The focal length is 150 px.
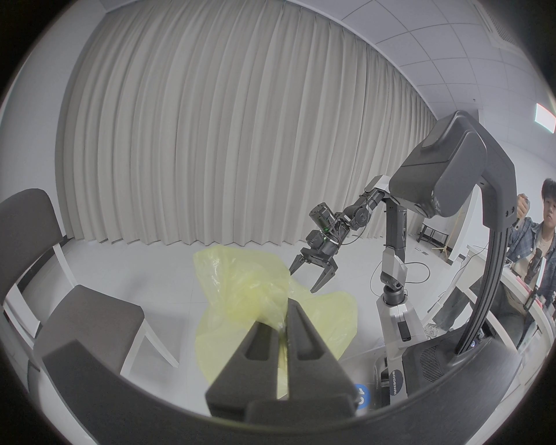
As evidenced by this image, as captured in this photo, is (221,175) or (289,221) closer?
(221,175)

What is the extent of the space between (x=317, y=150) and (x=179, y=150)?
1277mm

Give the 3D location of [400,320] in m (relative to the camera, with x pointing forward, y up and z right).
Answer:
(0.387, -0.354, 0.448)

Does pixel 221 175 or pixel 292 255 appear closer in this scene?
pixel 221 175

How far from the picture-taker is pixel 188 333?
0.613 metres

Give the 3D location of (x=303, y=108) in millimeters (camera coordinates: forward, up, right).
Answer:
(1151, 1051, 234)

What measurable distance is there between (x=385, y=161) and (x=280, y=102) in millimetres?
1349

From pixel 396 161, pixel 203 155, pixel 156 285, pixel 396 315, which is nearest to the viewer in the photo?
pixel 396 315

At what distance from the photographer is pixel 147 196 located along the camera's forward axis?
3.559 ft

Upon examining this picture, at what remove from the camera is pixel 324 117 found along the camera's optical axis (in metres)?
1.224

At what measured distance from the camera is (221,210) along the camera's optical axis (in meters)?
1.341

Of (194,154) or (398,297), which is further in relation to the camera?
(194,154)

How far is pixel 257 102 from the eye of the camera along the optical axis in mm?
1055

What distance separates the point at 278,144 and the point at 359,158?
0.901m

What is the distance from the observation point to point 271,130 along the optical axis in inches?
47.67

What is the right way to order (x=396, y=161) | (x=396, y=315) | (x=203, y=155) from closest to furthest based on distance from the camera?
(x=396, y=315), (x=203, y=155), (x=396, y=161)

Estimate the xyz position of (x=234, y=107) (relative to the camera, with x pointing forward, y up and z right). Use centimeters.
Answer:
(102.4, 97.2, -36.3)

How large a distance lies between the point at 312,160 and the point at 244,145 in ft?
2.121

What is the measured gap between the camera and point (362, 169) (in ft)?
4.810

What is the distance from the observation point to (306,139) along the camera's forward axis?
127.9 cm

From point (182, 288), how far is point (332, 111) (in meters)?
1.968

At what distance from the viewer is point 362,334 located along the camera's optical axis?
28.60 inches

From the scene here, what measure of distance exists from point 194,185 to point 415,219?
356.2 centimetres
